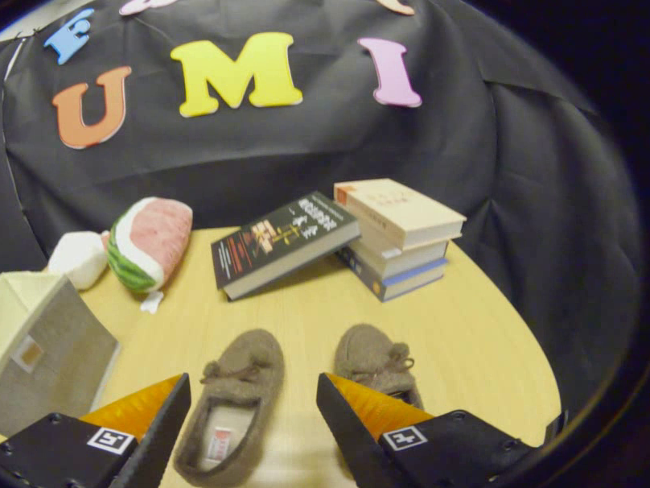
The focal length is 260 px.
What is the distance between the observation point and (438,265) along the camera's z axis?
440mm

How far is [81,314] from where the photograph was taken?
207 mm

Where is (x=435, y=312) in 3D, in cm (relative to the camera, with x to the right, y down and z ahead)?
(18.4, 11.7, 37.6)

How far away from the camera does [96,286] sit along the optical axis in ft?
1.318

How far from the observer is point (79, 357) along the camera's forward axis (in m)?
0.178

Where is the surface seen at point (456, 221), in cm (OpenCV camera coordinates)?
(23.8, -4.9, 41.7)

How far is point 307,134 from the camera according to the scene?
67.8 centimetres

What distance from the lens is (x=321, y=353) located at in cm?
30.8

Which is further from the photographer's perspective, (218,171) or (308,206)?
(218,171)

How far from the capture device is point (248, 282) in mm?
403

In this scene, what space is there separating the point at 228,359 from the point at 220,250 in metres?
0.297

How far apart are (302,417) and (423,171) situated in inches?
33.34

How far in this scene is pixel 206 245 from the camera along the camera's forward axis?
58.6 cm

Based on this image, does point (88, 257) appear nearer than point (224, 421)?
No

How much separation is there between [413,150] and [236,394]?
0.855m

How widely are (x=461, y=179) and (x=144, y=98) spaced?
1.091 meters

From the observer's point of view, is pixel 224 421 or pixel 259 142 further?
pixel 259 142

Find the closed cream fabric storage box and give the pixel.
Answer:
(24, 350)
